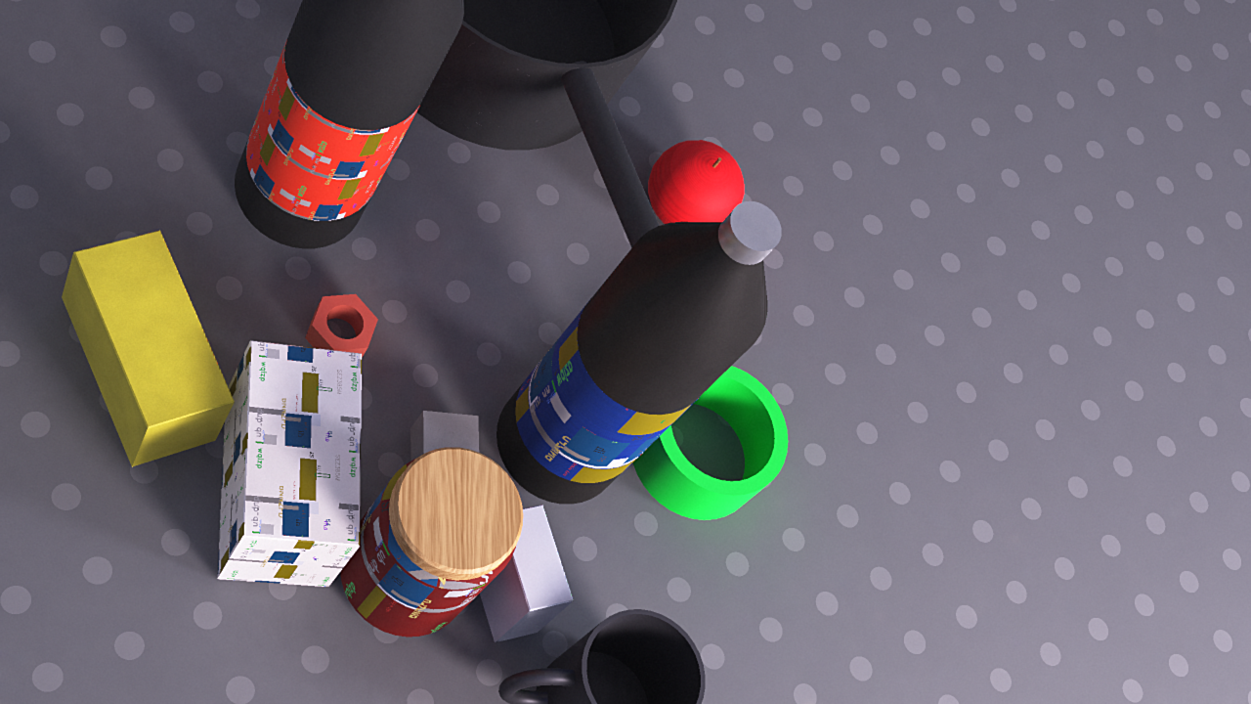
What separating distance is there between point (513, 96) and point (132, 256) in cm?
28.8

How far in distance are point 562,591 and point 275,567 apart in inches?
6.78

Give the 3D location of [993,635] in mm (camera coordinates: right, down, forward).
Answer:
(259, 199, 1320)

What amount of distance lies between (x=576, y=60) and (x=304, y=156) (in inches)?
12.01

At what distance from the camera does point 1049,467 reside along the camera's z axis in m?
1.400

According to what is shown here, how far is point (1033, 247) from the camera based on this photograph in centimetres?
148.6

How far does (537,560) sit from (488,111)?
1.094 ft

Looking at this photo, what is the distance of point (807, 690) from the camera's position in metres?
1.247

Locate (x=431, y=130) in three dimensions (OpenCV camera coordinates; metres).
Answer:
(-0.137, -0.156, 1.320)

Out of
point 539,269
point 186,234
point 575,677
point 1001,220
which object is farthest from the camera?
point 1001,220

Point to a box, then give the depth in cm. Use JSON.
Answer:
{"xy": [291, 465], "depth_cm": 109.2}

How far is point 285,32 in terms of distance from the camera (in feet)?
4.295

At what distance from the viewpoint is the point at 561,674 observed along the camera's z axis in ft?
3.619

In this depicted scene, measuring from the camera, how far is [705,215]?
1319mm

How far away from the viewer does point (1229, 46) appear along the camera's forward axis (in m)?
1.673

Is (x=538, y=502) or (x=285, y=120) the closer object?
(x=285, y=120)

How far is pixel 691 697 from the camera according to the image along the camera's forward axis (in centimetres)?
113.1

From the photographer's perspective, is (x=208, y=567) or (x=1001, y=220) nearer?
(x=208, y=567)
